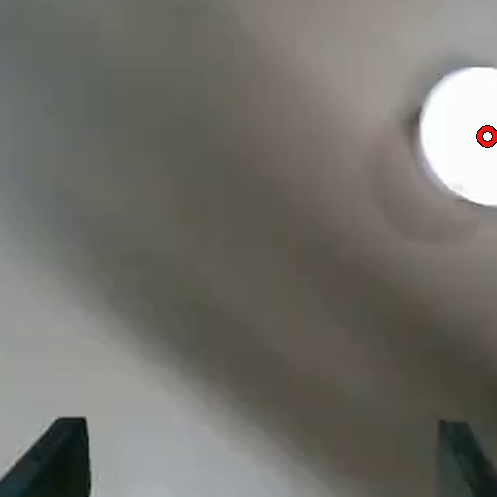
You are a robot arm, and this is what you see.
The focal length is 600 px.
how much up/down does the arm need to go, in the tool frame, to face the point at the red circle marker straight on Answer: 9.0 centimetres up
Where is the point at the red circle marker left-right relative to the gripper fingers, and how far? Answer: 16.9 centimetres to the right
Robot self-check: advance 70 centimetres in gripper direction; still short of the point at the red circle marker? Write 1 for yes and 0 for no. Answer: 0
